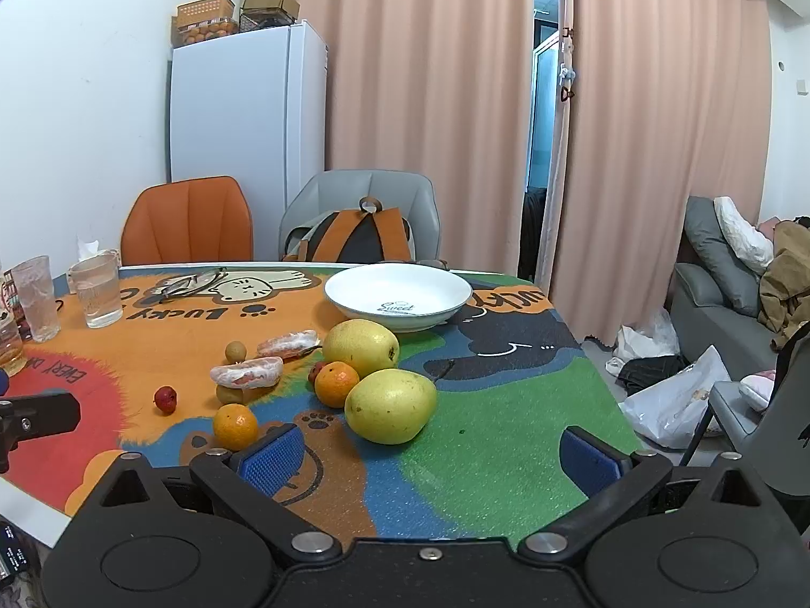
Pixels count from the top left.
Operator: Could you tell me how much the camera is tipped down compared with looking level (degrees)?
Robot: 22 deg
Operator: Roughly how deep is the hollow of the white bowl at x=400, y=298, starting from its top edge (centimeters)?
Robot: 3.3 cm
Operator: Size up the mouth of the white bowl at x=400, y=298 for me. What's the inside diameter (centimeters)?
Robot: 18.6 cm
